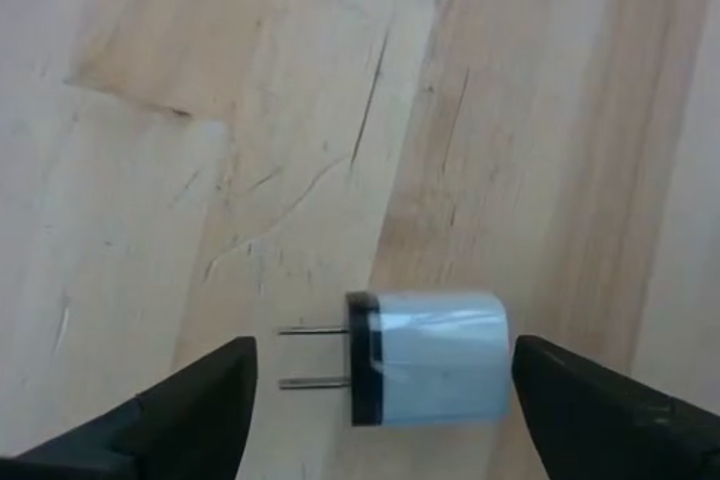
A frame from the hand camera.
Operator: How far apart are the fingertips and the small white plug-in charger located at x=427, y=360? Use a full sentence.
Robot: The small white plug-in charger located at x=427, y=360 sits 1.3 cm from the gripper's fingertips.
